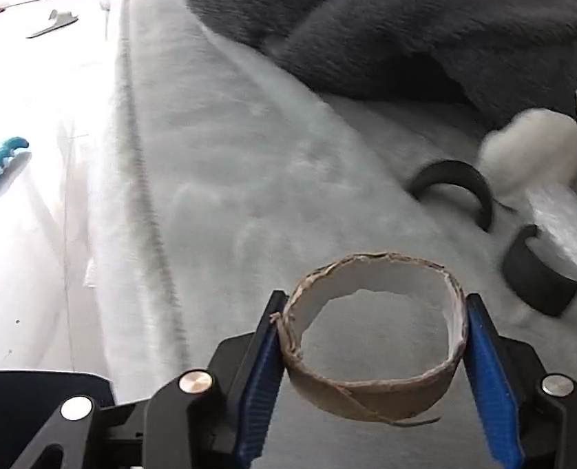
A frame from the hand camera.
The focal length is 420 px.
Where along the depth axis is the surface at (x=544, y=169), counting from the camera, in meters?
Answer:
0.203 m
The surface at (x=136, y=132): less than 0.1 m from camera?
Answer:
no
